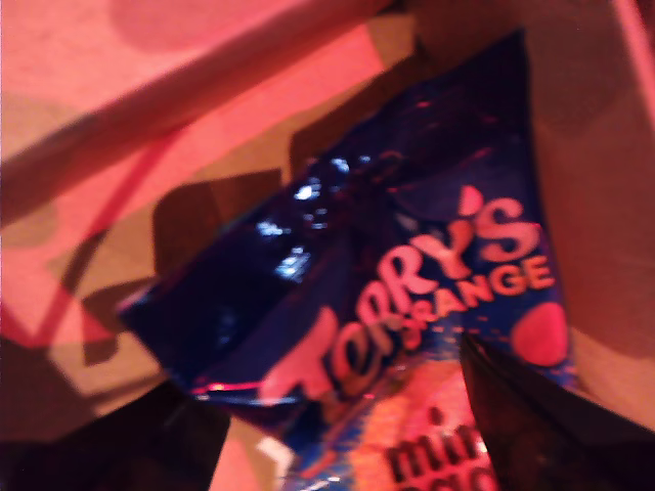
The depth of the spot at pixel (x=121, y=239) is 0.12 metres.
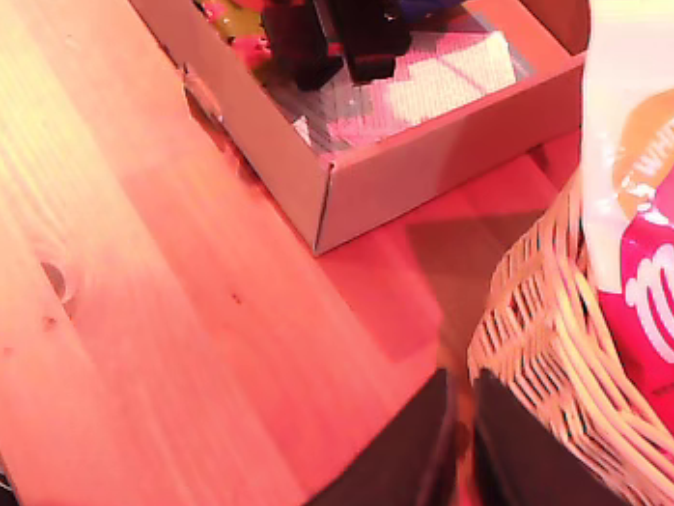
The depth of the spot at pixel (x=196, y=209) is 0.41 metres.
